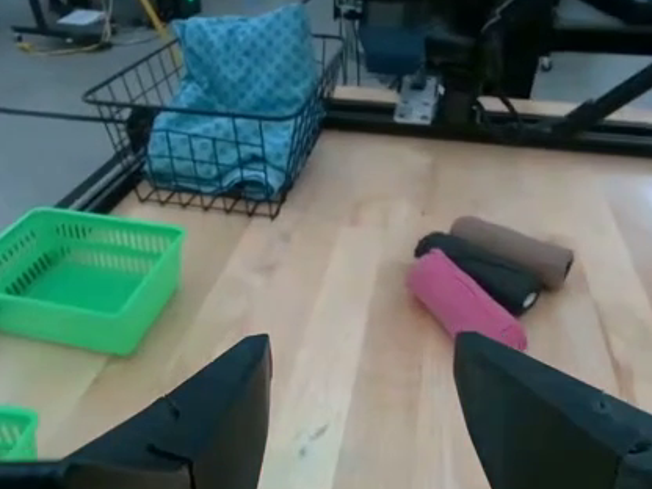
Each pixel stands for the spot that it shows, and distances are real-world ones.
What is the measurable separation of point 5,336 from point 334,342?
0.862 feet

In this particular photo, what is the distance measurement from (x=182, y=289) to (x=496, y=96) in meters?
0.528

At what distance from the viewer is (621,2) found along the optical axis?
3.044ft

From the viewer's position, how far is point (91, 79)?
3.388 metres

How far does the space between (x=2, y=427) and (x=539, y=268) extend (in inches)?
15.90

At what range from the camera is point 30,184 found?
7.508 feet

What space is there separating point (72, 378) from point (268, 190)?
10.51 inches

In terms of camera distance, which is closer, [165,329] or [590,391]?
[590,391]

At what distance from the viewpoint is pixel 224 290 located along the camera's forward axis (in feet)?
1.450

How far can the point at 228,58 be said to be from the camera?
2.103ft

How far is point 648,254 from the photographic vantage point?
1.597 feet

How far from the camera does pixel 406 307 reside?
0.426 metres

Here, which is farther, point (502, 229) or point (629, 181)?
point (629, 181)

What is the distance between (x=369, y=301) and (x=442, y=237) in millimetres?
90

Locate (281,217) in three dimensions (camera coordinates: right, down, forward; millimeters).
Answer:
(-48, -29, 539)

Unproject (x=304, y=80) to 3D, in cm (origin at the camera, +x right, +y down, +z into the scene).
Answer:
(-2.6, -19.8, 62.3)

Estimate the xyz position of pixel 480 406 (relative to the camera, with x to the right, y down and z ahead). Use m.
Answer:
(0.028, 0.030, 0.092)

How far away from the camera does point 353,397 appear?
0.352 metres

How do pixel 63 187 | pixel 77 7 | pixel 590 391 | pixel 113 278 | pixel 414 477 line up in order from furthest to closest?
pixel 77 7 → pixel 63 187 → pixel 113 278 → pixel 414 477 → pixel 590 391

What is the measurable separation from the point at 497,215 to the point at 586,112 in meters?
0.231

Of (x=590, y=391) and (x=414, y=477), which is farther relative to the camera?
(x=414, y=477)

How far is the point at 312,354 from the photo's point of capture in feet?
1.256

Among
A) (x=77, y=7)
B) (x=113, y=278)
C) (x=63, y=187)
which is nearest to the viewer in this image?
(x=113, y=278)
